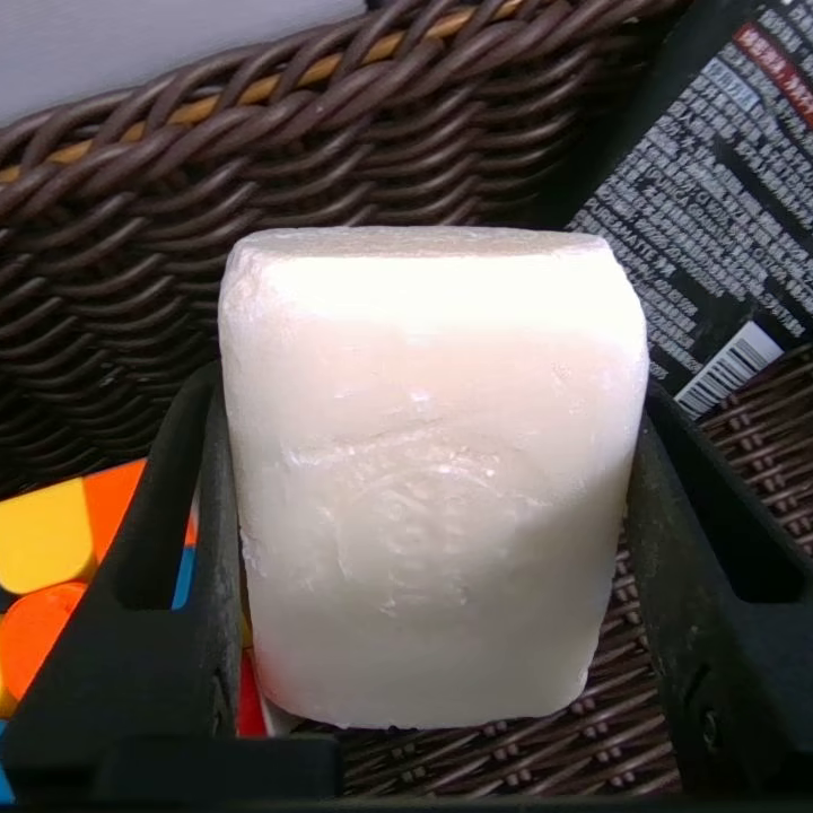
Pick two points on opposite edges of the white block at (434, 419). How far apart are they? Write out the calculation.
Physical span ~ 8.6 cm
Edge pixels: (432, 228), (438, 726)
Apparent span = sqrt((438 - 432)**2 + (726 - 228)**2) = 498 px
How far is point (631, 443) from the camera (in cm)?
11.2
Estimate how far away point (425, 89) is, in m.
0.112
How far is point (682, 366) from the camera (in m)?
0.132
